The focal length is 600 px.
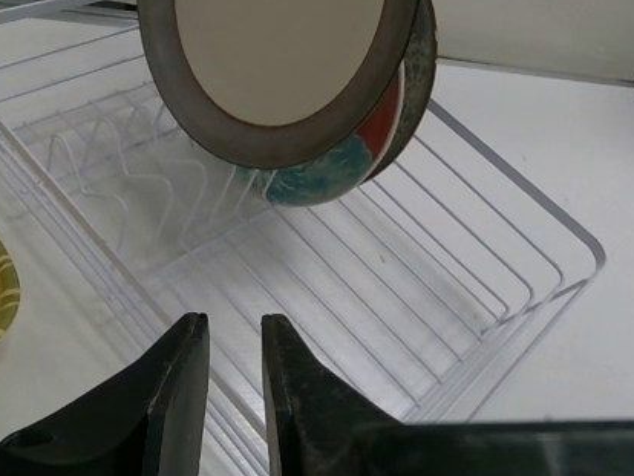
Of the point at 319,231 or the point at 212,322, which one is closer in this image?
the point at 212,322

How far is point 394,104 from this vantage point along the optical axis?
0.40 meters

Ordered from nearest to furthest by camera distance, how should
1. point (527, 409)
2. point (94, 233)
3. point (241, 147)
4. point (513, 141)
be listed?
point (94, 233) < point (241, 147) < point (527, 409) < point (513, 141)

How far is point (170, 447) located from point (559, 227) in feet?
2.06

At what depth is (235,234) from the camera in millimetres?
498

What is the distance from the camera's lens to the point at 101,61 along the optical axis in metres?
0.57

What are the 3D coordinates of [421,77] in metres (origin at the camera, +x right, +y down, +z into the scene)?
(0.070, -0.109, 0.419)

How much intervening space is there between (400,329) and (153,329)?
20.0cm

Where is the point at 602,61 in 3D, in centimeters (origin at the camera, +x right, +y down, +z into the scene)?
(41.2, -25.6, 92.1)

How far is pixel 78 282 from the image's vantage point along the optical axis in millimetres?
419

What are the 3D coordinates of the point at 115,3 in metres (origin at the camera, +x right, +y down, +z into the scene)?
(-0.217, -0.252, 0.632)

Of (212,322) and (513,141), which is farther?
(513,141)

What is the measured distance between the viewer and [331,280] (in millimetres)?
503

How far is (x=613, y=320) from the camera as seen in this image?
59.1cm

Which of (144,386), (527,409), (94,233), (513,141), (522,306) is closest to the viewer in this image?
(144,386)

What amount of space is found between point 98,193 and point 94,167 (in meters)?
0.03

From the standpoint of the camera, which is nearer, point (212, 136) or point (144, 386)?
point (144, 386)

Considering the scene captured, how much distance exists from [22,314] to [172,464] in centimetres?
34.8

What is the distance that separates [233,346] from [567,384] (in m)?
0.29

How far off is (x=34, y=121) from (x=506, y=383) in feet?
1.48

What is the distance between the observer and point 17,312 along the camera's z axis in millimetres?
388

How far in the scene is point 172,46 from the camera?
16.67 inches

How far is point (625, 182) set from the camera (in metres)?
0.75
